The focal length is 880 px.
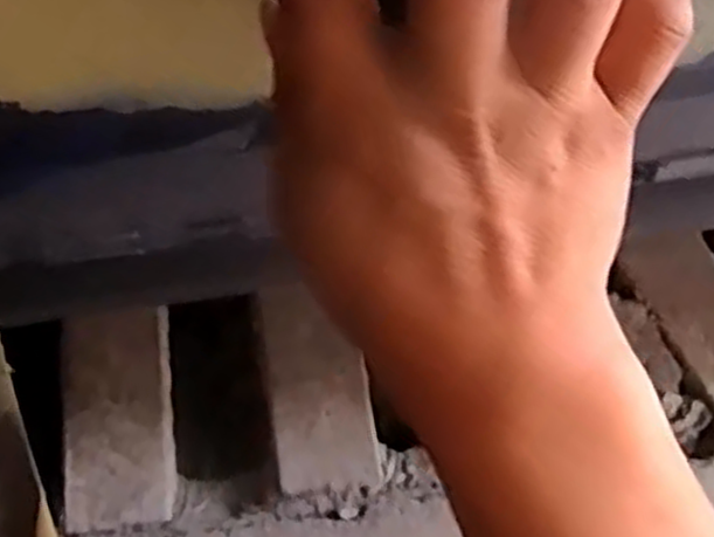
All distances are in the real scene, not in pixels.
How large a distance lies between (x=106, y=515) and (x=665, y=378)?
23.13 inches

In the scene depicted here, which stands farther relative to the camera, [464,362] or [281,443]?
[281,443]

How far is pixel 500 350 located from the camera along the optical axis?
0.212 meters

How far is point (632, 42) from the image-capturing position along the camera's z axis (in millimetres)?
208

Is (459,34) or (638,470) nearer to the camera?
(459,34)

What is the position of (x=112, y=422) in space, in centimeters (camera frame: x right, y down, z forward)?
(-24.1, 15.2, 86.3)

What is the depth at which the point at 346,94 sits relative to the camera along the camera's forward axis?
0.199 metres

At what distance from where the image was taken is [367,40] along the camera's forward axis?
0.647 feet

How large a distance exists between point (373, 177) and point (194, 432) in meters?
0.900

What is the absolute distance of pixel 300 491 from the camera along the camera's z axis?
0.868 meters

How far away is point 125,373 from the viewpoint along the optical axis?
35.15 inches

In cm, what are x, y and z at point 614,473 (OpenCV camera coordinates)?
(6.1, 4.9, 21.8)

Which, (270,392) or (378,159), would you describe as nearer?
(378,159)

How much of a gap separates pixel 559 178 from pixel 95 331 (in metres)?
0.781

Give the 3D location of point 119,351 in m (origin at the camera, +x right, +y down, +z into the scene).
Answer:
(-0.251, 0.087, 0.922)

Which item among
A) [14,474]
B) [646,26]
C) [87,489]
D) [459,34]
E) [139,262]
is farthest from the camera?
[87,489]

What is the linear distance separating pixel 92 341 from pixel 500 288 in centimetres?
77.4

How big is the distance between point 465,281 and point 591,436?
4.9 centimetres

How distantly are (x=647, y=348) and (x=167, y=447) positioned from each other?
517mm

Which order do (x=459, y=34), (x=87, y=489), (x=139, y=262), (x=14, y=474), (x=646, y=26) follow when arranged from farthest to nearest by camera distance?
(x=87, y=489) > (x=139, y=262) > (x=14, y=474) > (x=646, y=26) > (x=459, y=34)

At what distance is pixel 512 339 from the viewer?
0.695 ft

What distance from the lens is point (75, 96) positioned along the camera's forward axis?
275mm

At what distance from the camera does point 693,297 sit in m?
0.966
